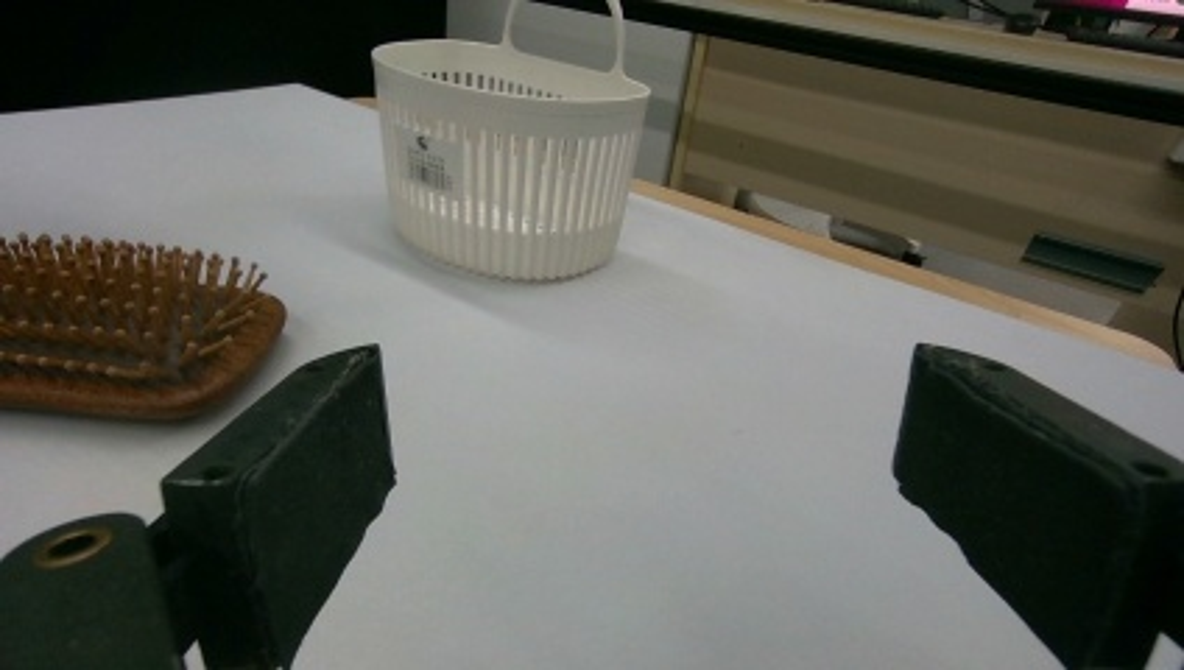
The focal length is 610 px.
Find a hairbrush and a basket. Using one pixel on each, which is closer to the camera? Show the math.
Hairbrush: pixel (141, 325), depth ≈ 21.5 cm
Basket: pixel (512, 127), depth ≈ 28.7 cm
Depths: 21.5 < 28.7
Answer: hairbrush
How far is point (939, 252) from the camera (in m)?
1.345
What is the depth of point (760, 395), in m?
0.278
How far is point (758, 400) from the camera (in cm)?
27.3
